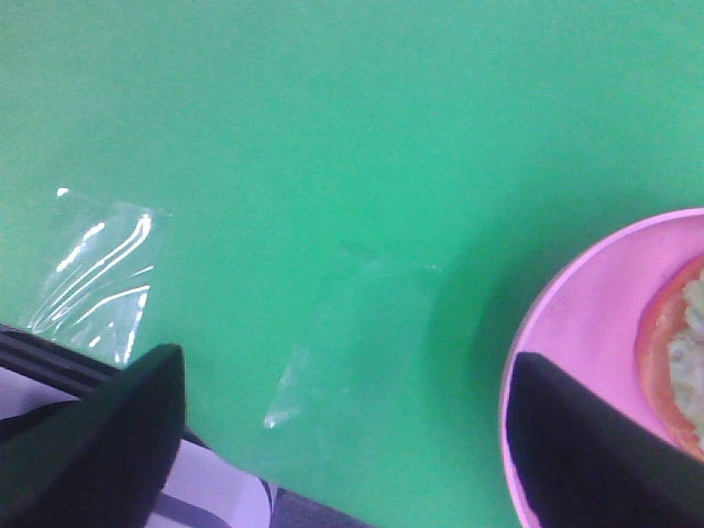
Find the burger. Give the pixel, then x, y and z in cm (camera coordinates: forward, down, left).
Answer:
(680, 363), at (23.2, 5.0, -13.7)

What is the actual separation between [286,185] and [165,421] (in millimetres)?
186

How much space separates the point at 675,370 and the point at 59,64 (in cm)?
31.9

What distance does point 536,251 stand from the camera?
28.4 cm

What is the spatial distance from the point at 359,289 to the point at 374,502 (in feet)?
0.34

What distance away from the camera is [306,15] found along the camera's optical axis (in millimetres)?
285

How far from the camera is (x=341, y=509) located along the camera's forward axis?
275 mm

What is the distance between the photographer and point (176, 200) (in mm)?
277

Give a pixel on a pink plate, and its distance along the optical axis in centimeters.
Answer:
[594,320], 27.9 centimeters

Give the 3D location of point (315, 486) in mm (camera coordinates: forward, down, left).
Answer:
(274, 120, 18)

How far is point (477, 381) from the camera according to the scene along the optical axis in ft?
0.92

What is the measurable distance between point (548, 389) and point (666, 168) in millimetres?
235

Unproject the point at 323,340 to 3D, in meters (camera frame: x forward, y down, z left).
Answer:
(0.277, 0.049, 0.014)

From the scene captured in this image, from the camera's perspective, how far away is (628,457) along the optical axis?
3.16 inches

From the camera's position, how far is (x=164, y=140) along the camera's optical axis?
0.28 metres

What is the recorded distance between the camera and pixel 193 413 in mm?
274
